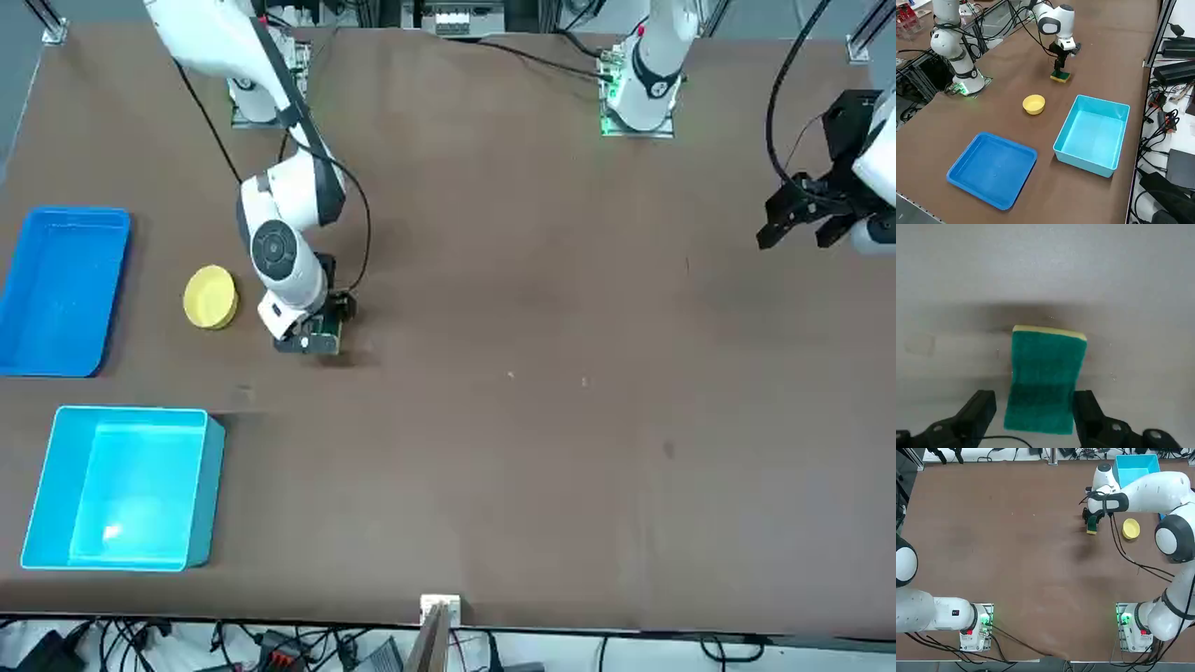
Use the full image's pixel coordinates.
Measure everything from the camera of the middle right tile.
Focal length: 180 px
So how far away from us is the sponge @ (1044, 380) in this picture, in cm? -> 16.9 cm
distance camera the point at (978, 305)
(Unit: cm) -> 17.5 cm
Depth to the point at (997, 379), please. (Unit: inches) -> 7.7 in
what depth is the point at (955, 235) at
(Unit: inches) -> 6.2 in
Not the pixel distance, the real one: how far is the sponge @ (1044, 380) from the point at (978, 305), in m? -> 0.096 m
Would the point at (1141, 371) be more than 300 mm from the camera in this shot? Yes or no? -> No
